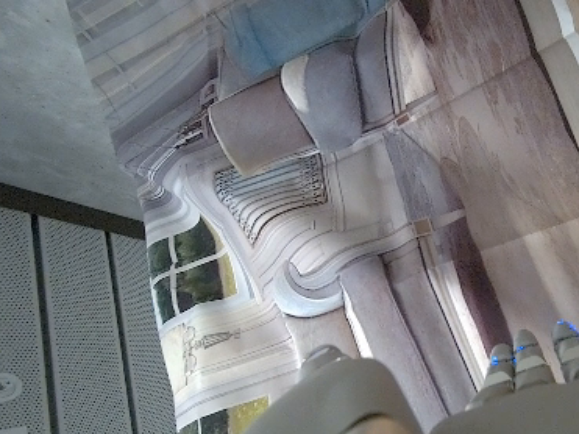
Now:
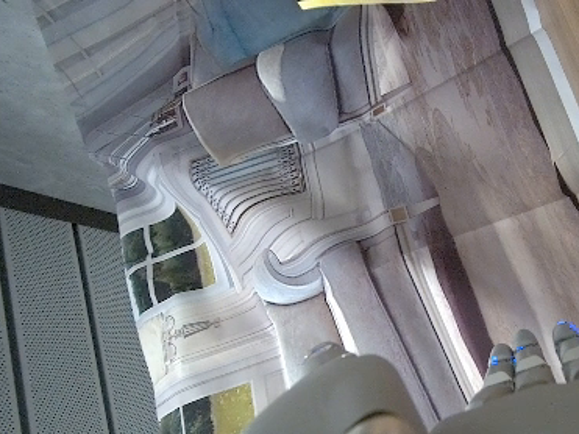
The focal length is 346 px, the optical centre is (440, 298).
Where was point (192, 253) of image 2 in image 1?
[215, 264]
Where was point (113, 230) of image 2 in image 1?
[142, 239]
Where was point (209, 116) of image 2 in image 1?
[234, 127]
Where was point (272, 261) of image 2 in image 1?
[292, 273]
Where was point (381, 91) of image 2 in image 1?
[405, 100]
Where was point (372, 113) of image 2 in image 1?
[396, 122]
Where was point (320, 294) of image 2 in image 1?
[340, 308]
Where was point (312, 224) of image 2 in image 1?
[333, 236]
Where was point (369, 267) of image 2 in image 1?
[390, 282]
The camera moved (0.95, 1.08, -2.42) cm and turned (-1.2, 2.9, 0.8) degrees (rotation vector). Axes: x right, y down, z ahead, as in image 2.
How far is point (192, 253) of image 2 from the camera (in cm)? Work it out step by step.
In image 1: (215, 264)
Lens distortion: small
Without the rotation = (215, 264) rotated by (1.2, -2.9, -0.8) degrees = (188, 259)
Disparity in y = 259 - 253 = 6 px, too small to triangulate
Depth ~ 68.4 cm
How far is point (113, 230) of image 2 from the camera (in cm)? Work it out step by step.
In image 1: (142, 239)
Lens distortion: small
Without the rotation = (142, 239) rotated by (1.2, -2.9, -0.8) degrees = (108, 233)
Disparity in x = 108 - 113 = -5 px, too small to triangulate
Depth ~ 134.1 cm
